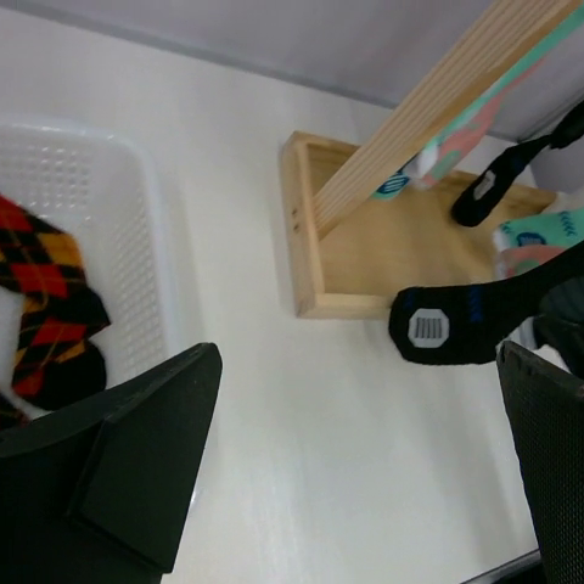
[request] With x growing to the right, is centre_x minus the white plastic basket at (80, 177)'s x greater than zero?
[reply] yes
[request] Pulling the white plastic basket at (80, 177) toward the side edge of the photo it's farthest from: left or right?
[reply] right
